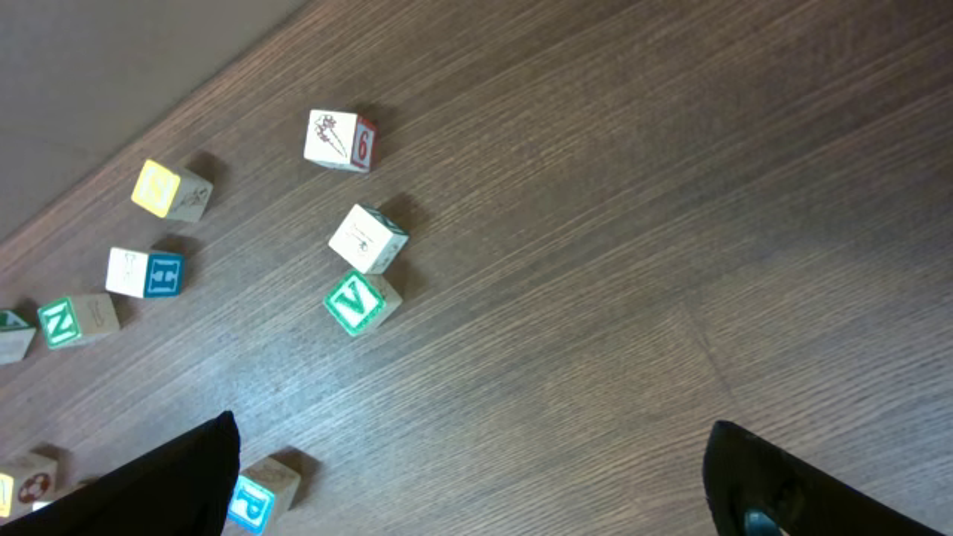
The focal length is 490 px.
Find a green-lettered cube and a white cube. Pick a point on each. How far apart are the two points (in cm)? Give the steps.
Green-lettered cube: at (362, 300), depth ~ 27.9 cm
White cube: at (368, 238), depth ~ 27.8 cm
Difference across the image ~ 3.5 cm
Depth difference = 27.9 - 27.8 = 0.1 cm
Distance = sqrt(difference across the image**2 + depth difference**2) = sqrt(3.5**2 + 0.1**2) = 3.5 cm
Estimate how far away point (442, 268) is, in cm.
30.1
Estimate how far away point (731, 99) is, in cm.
26.8
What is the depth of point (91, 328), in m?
0.330
